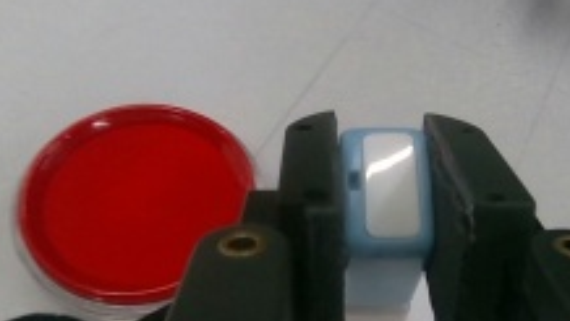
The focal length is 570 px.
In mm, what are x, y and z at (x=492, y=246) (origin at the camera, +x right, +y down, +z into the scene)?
(31, 13, 81)

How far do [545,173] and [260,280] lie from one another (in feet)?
0.61

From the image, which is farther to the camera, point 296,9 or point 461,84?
point 296,9

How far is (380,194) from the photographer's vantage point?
10.1cm

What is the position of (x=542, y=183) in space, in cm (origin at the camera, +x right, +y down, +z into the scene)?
(10.4, 0.9, 22.0)

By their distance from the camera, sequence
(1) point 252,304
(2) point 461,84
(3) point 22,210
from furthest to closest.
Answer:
1. (2) point 461,84
2. (3) point 22,210
3. (1) point 252,304

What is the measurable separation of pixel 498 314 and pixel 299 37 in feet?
0.64

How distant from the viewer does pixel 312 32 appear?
26.3cm

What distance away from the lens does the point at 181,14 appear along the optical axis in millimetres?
264

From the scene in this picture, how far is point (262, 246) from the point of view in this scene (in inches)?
3.11

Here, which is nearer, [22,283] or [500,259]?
[500,259]

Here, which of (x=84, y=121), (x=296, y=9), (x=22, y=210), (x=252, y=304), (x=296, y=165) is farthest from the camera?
(x=296, y=9)

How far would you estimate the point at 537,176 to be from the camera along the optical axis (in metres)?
0.22

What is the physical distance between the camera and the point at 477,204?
0.264 ft

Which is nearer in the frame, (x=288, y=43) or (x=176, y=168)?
(x=176, y=168)

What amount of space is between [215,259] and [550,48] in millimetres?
245

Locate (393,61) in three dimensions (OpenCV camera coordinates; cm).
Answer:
(4.9, -4.4, 25.6)

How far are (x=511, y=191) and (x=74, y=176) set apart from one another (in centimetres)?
15.3

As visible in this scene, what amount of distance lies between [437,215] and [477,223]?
0.02m

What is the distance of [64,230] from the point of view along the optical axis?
184mm

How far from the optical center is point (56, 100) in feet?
0.76

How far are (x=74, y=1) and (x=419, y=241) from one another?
219 mm

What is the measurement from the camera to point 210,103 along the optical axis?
0.23 m
